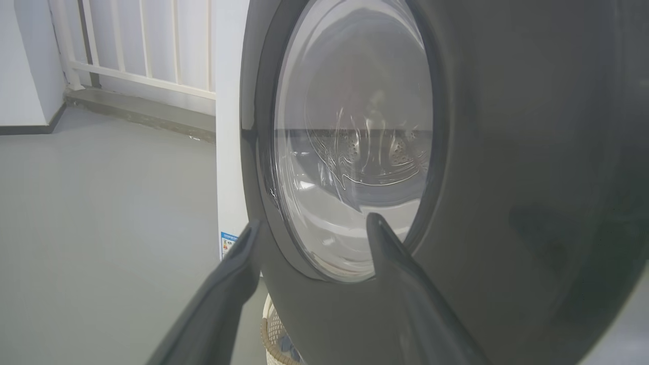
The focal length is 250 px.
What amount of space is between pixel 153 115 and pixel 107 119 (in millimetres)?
309

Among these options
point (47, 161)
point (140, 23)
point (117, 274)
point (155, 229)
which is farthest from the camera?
point (140, 23)

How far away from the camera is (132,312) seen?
0.525 meters

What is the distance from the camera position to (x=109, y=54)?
4.271 ft

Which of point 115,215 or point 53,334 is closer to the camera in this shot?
point 53,334

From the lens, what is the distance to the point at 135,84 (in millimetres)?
1450

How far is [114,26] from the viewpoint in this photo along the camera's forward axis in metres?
1.227

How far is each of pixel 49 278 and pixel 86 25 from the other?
4.707ft

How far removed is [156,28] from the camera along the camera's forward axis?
1.214 m

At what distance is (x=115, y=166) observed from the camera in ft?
3.277

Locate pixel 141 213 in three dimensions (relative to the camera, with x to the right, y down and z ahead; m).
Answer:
(-0.594, 0.054, 0.795)

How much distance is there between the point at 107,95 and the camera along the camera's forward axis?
56.75 inches

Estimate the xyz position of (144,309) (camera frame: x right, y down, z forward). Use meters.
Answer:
(-0.397, 0.250, 0.536)

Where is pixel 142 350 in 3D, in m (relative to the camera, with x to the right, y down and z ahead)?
(-0.353, 0.299, 0.467)

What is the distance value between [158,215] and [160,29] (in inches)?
40.91

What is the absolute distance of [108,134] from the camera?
4.053 feet

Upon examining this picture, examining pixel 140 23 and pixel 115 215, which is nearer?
pixel 115 215

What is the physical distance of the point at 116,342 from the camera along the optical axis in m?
0.469

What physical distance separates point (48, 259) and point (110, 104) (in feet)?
3.776

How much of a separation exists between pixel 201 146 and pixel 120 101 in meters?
0.619

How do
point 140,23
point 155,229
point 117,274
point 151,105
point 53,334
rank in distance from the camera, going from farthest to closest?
point 151,105 > point 140,23 > point 155,229 > point 117,274 > point 53,334

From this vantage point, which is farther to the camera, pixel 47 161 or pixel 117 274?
pixel 47 161

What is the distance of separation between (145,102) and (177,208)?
3.389 ft
